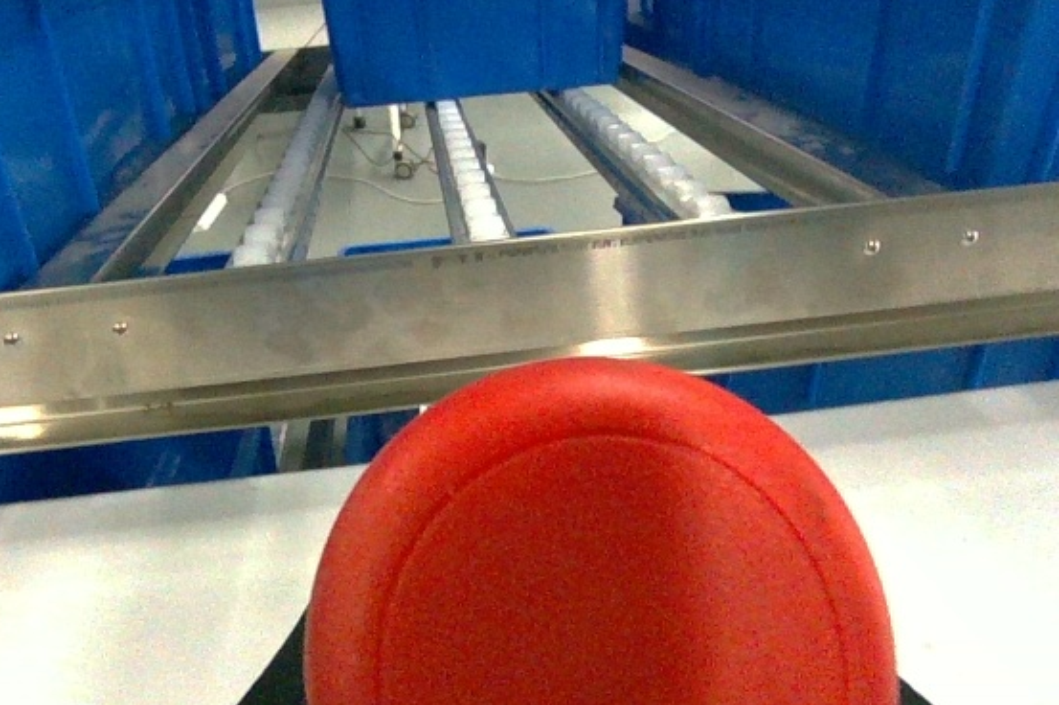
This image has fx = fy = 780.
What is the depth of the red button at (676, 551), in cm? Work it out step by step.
Actual span ≈ 4.9 cm
Edge pixels: (324, 551), (868, 551)
Span in the image = 868 - 324 = 544 px
Depth = focal length * actual span / span in the image = 780 * 4.9 / 544 = 7.0 cm
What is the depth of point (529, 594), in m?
0.07
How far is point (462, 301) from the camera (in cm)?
40.9
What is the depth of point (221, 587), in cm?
44.3
